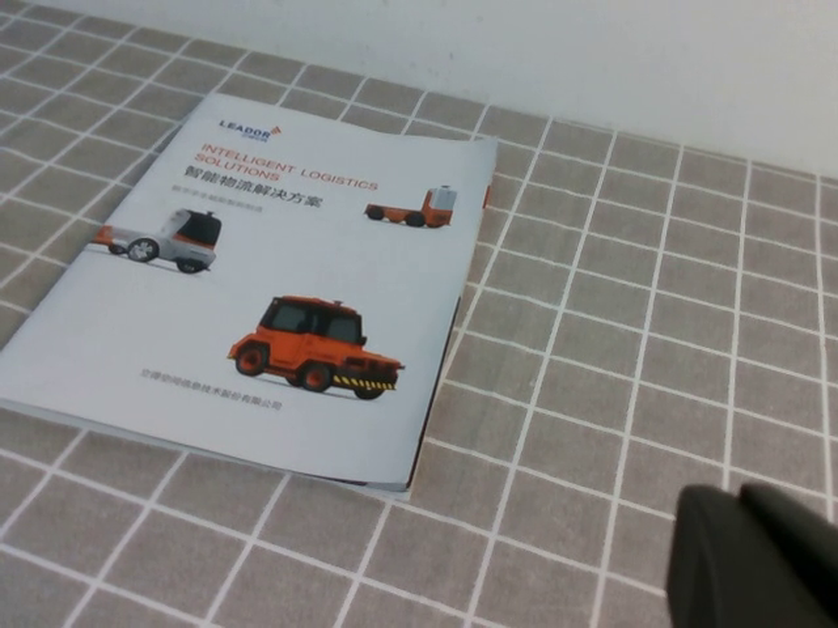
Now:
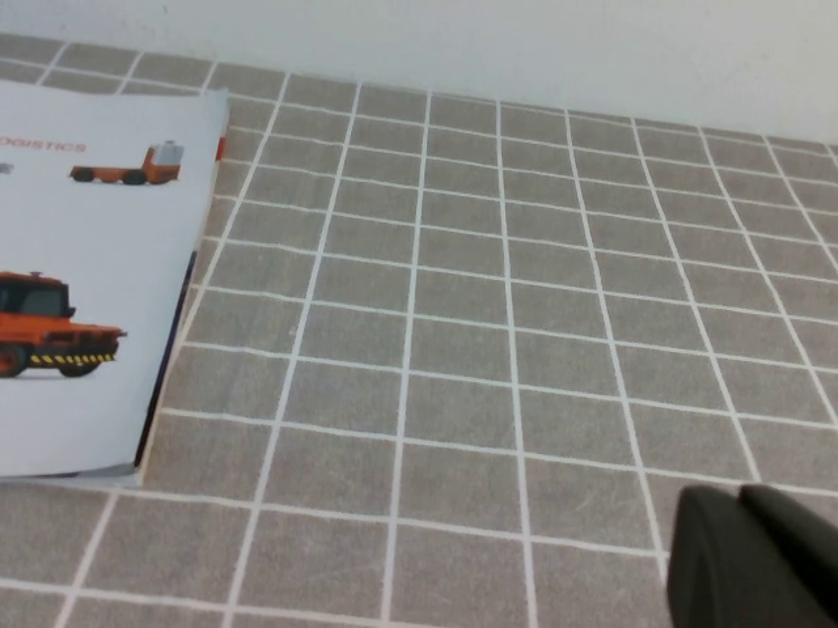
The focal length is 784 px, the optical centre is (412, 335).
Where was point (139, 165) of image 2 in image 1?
[419, 207]
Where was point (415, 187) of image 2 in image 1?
[655, 249]
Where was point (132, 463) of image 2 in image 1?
[406, 483]
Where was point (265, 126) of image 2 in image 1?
[524, 173]
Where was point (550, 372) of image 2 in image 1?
[762, 458]
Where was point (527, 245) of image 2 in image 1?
[758, 322]
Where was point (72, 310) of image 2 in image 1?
[364, 339]
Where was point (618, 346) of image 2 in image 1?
[832, 441]
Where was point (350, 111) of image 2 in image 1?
[602, 163]
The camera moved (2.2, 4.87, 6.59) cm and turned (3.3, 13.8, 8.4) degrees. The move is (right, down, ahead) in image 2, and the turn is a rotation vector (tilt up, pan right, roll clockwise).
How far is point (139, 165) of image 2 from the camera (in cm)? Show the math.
In image 1: (419, 207)
Lens distortion: small
With the camera's turn undone = (419, 207) rotated by (-3.3, -13.8, -8.4) degrees = (212, 264)
Disparity in y = 264 - 165 = 99 px
Pixels from centre = 264 - 335 = -71 px
Depth = (focal length * move down - pixels from centre * move ahead) / disparity = (784 * 4.87 - (-71) * 6.59) / 99 = (3818.08 - (-467.89)) / 99 = 4285.97 / 99 = 43.3 cm
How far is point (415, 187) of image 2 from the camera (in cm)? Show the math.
In image 1: (655, 249)
Lens distortion: small
With the camera's turn undone = (655, 249) rotated by (-3.3, -13.8, -8.4) degrees = (448, 278)
Disparity in y = 278 - 187 = 91 px
Pixels from centre = 278 - 335 = -57 px
Depth = (focal length * move down - pixels from centre * move ahead) / disparity = (784 * 4.87 - (-57) * 6.59) / 91 = (3818.08 - (-375.63)) / 91 = 4193.71 / 91 = 46.1 cm
